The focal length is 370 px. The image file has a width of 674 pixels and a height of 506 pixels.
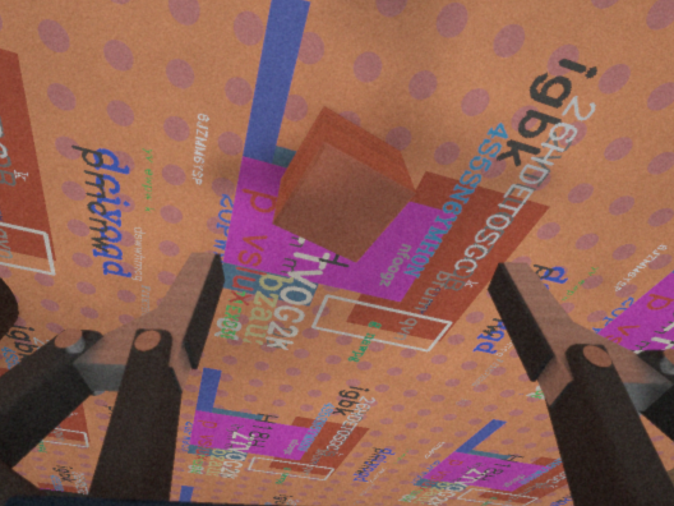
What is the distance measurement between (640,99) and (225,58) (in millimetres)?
161

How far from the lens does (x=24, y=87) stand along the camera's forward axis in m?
0.135

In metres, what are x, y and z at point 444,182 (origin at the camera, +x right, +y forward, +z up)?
(0.049, 0.168, 0.033)

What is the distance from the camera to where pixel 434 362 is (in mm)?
259

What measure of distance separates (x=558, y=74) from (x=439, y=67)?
0.148 ft

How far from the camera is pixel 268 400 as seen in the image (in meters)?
0.289

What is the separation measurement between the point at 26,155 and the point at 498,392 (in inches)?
12.77

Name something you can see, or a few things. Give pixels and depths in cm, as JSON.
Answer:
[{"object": "block", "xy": [342, 187], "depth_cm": 12.5}]

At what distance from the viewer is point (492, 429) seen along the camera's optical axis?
32.3 cm

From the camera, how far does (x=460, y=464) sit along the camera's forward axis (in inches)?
14.48

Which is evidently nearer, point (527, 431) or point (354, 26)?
point (354, 26)

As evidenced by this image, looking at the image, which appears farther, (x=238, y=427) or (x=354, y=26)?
(x=238, y=427)

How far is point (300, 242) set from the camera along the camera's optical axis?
189 millimetres

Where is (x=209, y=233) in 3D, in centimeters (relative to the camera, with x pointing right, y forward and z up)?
(-6.5, 18.3, 1.0)

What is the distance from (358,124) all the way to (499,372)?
0.684 feet

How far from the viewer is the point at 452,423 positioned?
31.5cm

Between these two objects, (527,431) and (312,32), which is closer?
(312,32)

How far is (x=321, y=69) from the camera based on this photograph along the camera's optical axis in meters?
0.135
